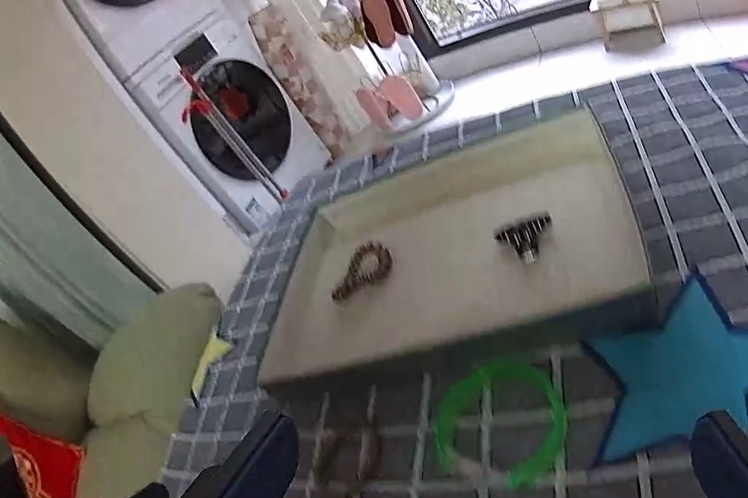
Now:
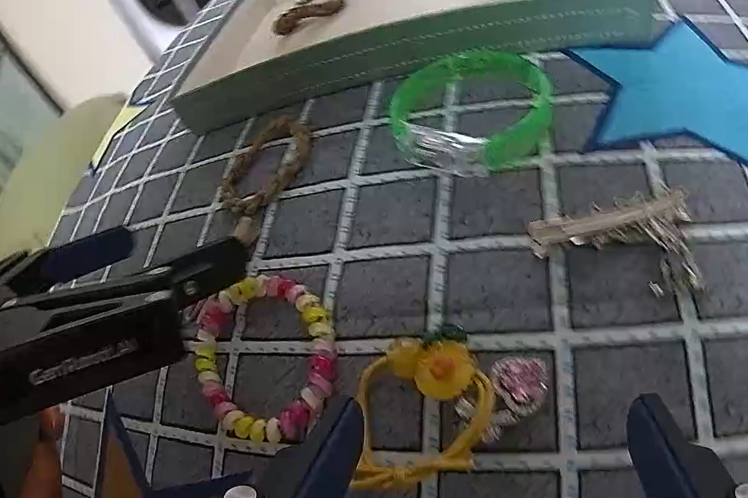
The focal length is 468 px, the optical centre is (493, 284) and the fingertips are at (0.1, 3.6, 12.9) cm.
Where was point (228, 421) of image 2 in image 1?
out of view
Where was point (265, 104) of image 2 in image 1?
[337, 390]
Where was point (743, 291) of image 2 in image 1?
out of view
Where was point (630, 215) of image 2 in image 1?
out of view
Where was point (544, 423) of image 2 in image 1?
out of view
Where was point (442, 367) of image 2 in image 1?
out of view
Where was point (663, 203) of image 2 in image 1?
out of view
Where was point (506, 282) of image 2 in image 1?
out of view
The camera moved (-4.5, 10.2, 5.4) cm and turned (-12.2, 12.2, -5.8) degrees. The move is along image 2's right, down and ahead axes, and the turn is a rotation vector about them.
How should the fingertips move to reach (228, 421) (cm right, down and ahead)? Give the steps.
Same point in image 1: out of view, so can't triangulate
Estimated depth ≈ 14.6 cm
Right of the camera ≈ -9.7 cm
Down from the camera ≈ 5.0 cm
Offset = (right, down, depth) − fingertips = (-9.7, 5.0, 14.6) − (0.1, 3.6, 12.9) = (-9.8, 1.4, 1.7) cm
Between the fingers? no
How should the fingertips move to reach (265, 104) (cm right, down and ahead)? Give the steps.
Same point in image 1: (337, 390)
Lens distortion: too large to triangulate
Estimated depth ≈ 23.8 cm
Right of the camera ≈ -13.4 cm
Down from the camera ≈ -10.6 cm
Offset = (right, down, depth) − fingertips = (-13.4, -10.6, 23.8) − (0.1, 3.6, 12.9) = (-13.5, -14.2, 10.9) cm
Between the fingers? no
